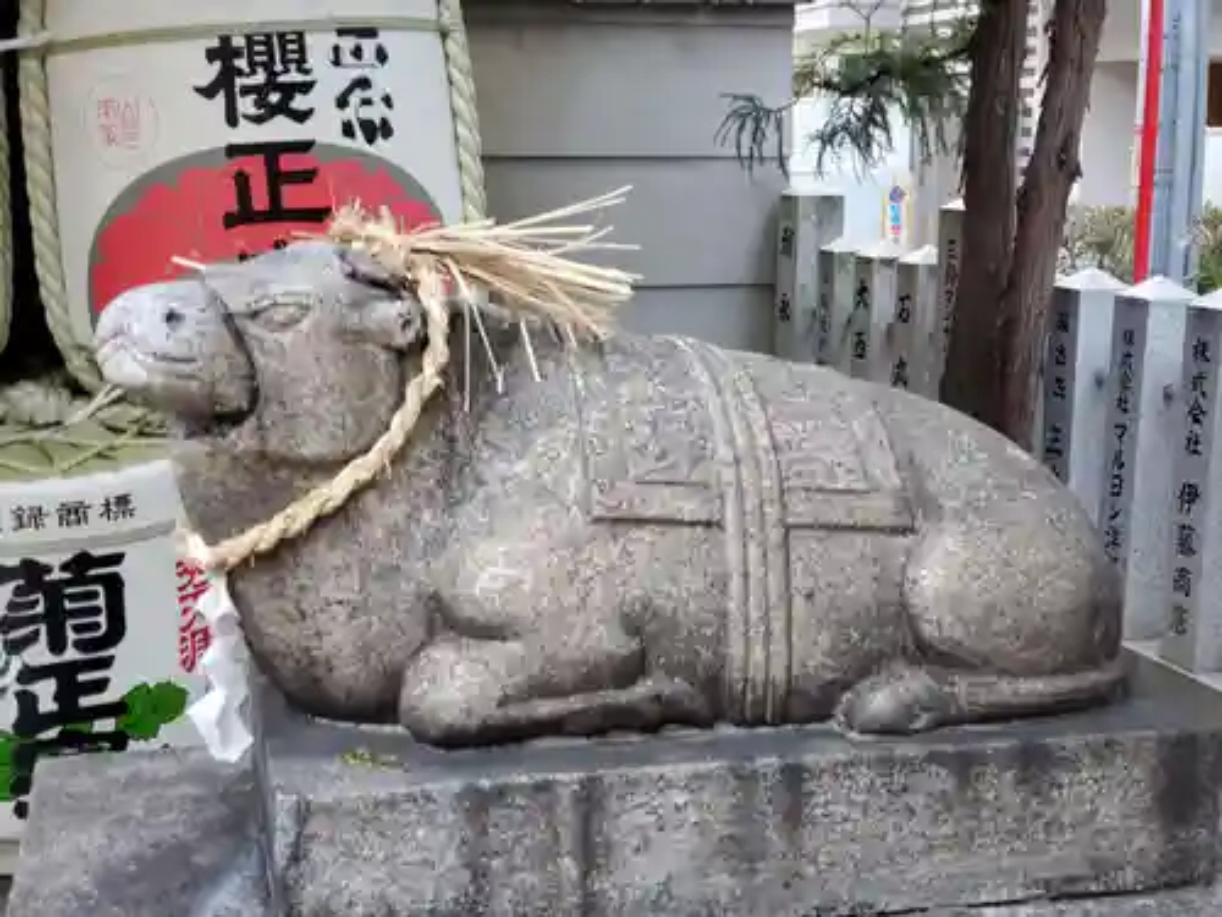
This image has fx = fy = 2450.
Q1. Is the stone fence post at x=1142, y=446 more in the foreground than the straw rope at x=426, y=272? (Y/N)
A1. N

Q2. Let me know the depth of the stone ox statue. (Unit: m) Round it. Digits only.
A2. 2.6

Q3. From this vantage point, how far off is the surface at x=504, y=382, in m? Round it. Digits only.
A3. 2.6

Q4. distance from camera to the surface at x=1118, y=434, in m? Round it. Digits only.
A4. 4.8

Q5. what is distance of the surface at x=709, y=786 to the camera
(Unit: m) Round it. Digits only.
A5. 2.5

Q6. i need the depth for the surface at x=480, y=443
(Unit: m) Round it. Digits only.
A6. 2.6

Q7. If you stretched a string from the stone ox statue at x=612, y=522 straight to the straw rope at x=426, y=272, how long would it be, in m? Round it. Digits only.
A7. 0.3

